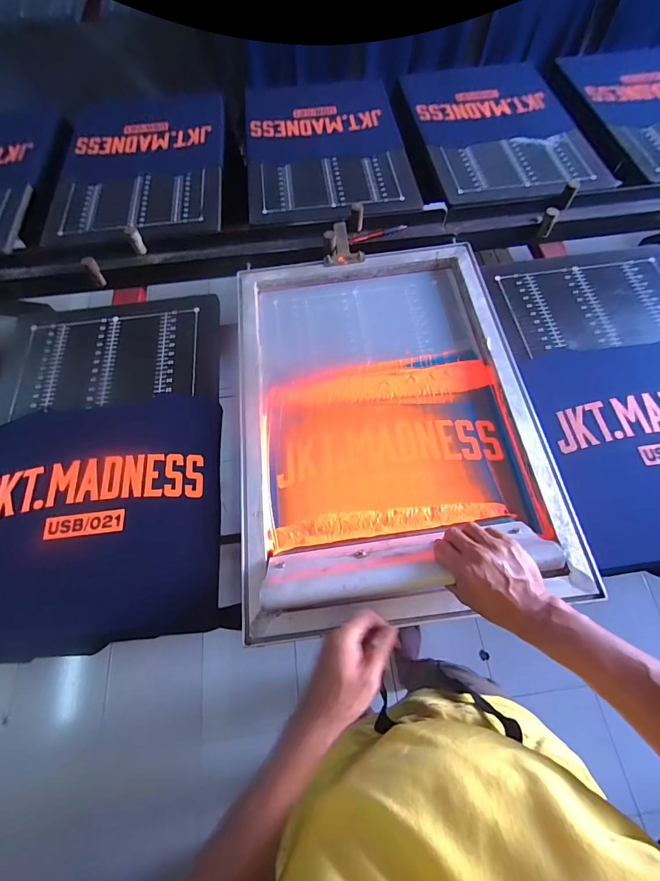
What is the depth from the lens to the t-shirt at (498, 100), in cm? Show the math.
Edges: (409, 112), (556, 97)
Physical size parallel to the image plane ≈ 40.3 cm
Size in the image = √((556 − 409)² + (112 − 97)²) = 148 px
Focal length ≈ 380 px
Depth = focal length × physical size ÷ size in the image = 380 × 40.3 ÷ 148 = 103.5 cm
